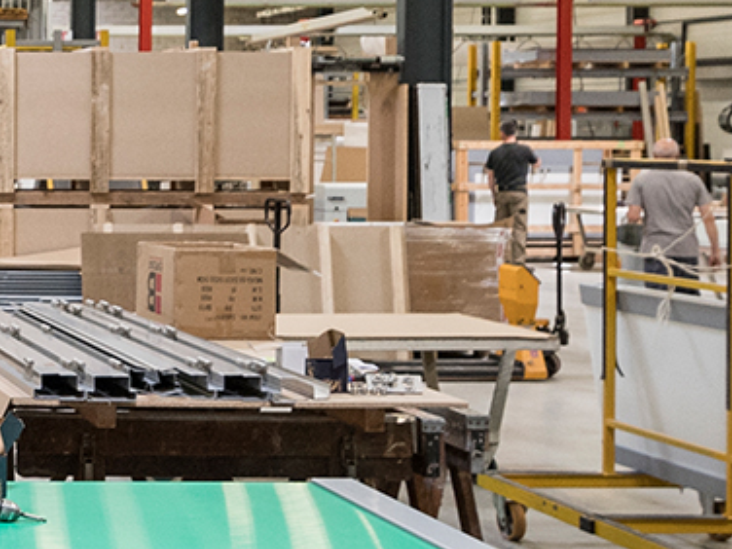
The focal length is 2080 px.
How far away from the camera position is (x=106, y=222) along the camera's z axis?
10.8 metres

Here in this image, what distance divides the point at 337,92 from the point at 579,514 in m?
19.7

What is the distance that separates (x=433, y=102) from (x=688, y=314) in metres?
5.48

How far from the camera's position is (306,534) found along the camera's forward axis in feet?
12.0

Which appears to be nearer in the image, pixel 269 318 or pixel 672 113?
pixel 269 318

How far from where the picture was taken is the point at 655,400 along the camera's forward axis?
7.45 meters

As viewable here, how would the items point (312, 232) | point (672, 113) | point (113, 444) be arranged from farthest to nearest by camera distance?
1. point (672, 113)
2. point (312, 232)
3. point (113, 444)

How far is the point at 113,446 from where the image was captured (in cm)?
490

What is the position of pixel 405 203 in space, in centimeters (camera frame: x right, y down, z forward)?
(20, -42, 1254)

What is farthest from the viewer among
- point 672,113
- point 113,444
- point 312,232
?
point 672,113

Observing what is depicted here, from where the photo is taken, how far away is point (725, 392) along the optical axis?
7009 millimetres

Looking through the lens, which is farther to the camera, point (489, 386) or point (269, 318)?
point (489, 386)

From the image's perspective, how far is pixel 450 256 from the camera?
10896mm

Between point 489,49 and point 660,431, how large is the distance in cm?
1438

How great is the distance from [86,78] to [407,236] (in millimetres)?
1824

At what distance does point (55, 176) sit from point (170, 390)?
5.64 metres

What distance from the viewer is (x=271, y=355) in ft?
22.6

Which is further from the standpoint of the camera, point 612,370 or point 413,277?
point 413,277

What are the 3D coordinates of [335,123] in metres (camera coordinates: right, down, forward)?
(-0.28, -1.25, 17.60)

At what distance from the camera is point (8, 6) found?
21159 mm

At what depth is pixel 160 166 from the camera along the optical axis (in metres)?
10.7

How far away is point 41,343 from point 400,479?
46.7 inches

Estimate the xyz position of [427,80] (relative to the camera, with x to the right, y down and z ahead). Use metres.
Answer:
(0.34, -1.17, 12.92)
